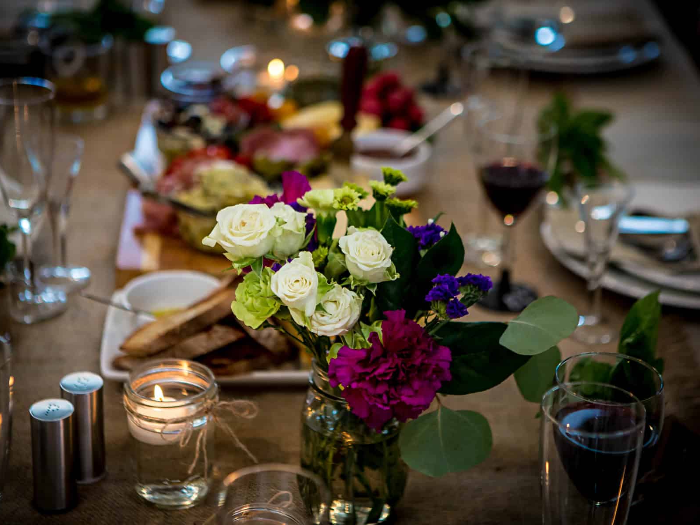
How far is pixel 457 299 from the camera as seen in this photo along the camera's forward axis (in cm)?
61

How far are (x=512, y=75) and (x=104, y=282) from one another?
3.75 ft

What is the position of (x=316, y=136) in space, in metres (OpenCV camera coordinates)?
(-0.06, -0.23, 1.48)

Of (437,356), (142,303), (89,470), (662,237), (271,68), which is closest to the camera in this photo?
(437,356)

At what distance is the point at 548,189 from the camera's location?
4.45 ft

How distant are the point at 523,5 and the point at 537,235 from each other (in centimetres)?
112

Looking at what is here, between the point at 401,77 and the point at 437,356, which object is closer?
the point at 437,356

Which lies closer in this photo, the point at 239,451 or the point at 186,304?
the point at 239,451

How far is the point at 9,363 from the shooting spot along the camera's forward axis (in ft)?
2.03

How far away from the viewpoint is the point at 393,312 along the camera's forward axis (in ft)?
1.92

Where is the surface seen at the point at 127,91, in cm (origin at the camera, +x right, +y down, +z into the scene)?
(-50, -39, 181)

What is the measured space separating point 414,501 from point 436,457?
0.13 meters

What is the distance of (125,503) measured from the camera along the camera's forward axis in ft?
2.33

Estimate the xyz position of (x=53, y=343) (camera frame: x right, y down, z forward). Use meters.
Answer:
(-0.35, 0.10, 0.95)

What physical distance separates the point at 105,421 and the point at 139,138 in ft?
2.78

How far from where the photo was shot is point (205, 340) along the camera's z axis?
2.74 feet

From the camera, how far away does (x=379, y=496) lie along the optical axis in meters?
0.68

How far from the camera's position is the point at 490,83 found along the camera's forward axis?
182 centimetres

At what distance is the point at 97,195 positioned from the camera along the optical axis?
138cm

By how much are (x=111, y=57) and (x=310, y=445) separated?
134 cm

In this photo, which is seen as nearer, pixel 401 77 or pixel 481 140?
pixel 481 140

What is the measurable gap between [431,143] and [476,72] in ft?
0.74

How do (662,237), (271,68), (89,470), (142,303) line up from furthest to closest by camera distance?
(271,68) > (662,237) > (142,303) > (89,470)
